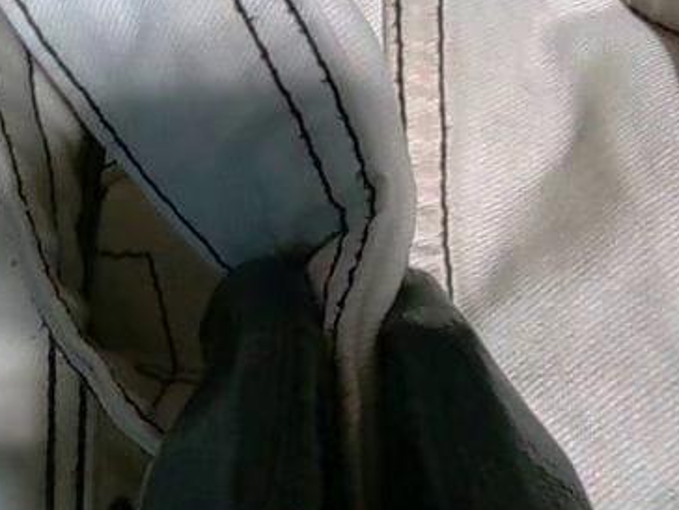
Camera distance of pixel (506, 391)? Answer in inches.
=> around 2.7 inches
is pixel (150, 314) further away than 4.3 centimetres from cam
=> yes
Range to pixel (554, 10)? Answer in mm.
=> around 129 millimetres
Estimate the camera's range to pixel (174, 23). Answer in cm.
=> around 9.2 centimetres
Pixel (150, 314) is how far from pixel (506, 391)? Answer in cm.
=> around 5.5 centimetres
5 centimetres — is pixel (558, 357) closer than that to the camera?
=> no
